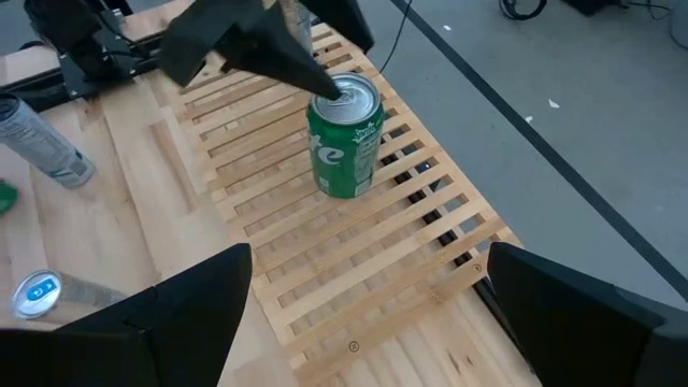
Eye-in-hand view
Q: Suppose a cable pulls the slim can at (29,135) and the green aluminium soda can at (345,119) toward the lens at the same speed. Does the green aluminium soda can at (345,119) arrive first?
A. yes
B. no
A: A. yes
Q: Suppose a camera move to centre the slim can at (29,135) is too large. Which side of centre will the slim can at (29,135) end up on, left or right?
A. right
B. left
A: A. right
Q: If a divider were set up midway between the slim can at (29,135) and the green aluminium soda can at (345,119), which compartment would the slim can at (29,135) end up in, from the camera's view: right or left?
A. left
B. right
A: A. left
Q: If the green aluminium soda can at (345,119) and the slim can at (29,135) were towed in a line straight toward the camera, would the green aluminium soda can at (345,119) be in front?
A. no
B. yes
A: B. yes
